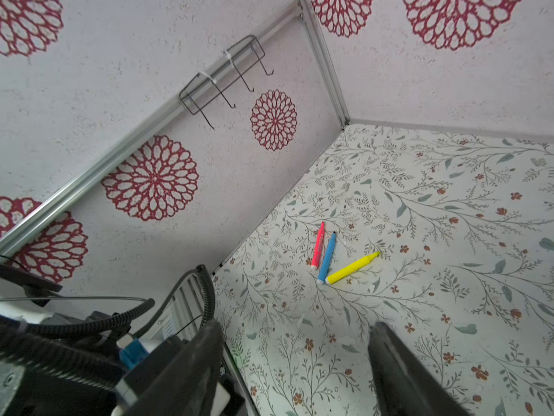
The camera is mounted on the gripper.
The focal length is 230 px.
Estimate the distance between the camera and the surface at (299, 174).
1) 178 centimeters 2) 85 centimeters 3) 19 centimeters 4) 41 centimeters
2
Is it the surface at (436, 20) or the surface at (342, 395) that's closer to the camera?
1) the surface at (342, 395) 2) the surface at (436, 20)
1
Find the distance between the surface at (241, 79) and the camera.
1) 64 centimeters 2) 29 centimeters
1
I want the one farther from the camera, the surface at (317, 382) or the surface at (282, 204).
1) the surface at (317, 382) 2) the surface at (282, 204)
2
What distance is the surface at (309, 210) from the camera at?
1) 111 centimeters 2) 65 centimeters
2
